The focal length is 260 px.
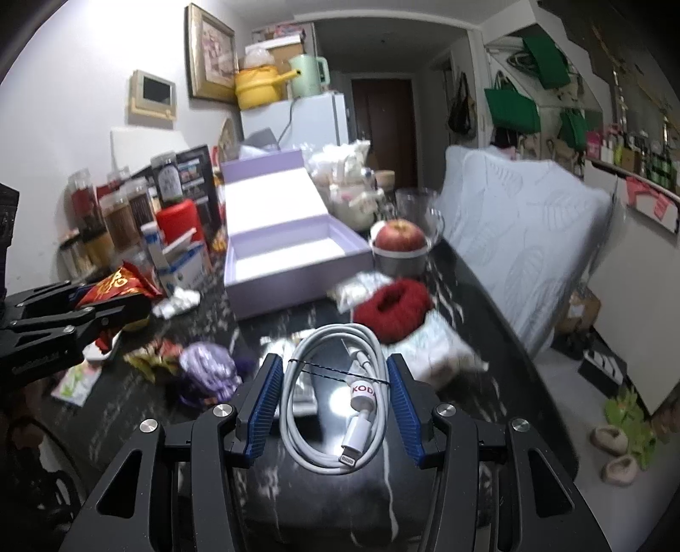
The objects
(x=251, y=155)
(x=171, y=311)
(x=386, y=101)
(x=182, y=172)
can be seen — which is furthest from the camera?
(x=386, y=101)

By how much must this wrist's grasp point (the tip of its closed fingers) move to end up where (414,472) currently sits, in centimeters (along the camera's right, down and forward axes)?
(6.2, 10.9, 3.4)

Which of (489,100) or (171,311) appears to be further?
(489,100)

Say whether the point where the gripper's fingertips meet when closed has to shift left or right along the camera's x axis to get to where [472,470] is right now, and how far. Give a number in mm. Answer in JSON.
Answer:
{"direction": "right", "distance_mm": 33}

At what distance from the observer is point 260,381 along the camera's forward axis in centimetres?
9.3

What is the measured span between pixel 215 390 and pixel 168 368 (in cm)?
5.9

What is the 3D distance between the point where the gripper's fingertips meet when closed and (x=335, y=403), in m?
0.126

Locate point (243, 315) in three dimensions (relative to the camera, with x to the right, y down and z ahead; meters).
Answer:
(-0.131, 0.037, 0.360)

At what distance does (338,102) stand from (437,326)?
118.9cm

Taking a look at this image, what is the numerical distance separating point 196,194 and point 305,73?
90.0 cm

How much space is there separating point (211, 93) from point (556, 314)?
1.328m

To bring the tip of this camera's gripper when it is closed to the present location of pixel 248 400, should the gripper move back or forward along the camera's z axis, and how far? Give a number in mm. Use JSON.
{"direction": "back", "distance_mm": 49}

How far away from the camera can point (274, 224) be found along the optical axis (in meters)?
0.532

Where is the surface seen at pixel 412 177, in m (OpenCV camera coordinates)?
(1.219, -1.751, 3.683)

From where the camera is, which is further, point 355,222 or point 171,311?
point 355,222

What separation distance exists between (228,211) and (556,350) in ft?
5.416

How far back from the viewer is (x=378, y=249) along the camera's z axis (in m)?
0.379

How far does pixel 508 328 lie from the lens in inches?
11.22

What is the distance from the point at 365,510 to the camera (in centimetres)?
14.2

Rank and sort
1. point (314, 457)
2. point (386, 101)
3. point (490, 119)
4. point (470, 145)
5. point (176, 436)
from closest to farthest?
1. point (176, 436)
2. point (314, 457)
3. point (490, 119)
4. point (470, 145)
5. point (386, 101)

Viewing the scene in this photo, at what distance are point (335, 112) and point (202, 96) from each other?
1.988 ft

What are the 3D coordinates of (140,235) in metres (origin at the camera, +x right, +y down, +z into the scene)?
(-0.357, -0.100, 0.377)

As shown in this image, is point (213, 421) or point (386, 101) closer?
point (213, 421)

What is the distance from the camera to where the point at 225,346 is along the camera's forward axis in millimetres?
314

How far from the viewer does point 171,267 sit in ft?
1.255

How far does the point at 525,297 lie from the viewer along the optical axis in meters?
0.369

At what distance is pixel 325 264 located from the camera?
367mm
